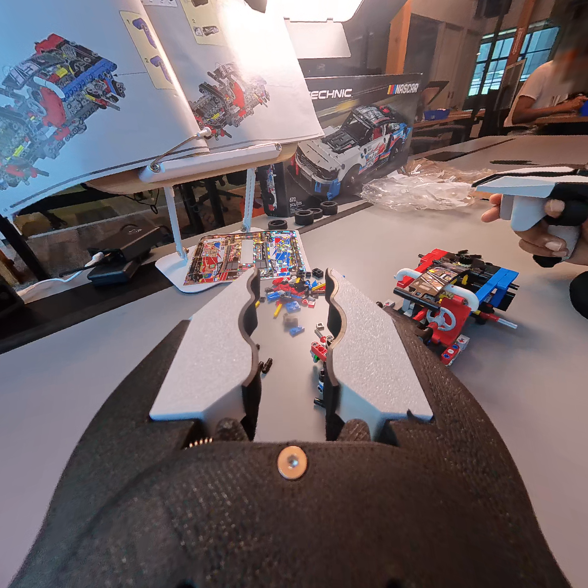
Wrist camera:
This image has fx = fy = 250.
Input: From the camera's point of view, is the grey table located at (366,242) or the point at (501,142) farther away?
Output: The point at (501,142).
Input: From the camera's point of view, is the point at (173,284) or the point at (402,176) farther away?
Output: The point at (402,176).
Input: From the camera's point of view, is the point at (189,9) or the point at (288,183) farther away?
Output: The point at (288,183).
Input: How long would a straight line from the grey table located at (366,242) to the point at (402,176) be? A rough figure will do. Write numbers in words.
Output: Thirty-three centimetres.
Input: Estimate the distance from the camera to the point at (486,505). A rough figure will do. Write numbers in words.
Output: Five centimetres.
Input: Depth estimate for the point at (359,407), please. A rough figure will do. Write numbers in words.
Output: Seven centimetres.
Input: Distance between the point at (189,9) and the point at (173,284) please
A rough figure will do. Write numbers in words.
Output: Thirty-five centimetres.
